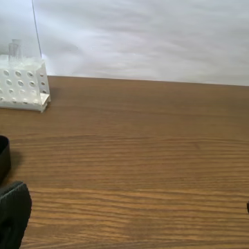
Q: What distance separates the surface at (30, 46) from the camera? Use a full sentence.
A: The surface at (30, 46) has a depth from the camera of 58.0 cm.
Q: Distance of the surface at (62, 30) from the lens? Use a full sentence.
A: The range from the camera to the surface at (62, 30) is 55.9 cm.
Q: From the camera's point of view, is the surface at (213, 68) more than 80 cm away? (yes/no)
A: no
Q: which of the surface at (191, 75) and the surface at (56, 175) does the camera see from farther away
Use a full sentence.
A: When the surface at (191, 75) and the surface at (56, 175) are compared by camera distance, the farther is the surface at (191, 75).
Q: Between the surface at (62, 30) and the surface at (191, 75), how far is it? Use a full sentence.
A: The real-world distance between the surface at (191, 75) and the surface at (62, 30) is approximately 35.3 cm.
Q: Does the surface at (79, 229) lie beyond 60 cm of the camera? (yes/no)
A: no
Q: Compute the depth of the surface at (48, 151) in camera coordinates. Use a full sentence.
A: Along the camera's viewing axis, the surface at (48, 151) is 37.5 cm out.
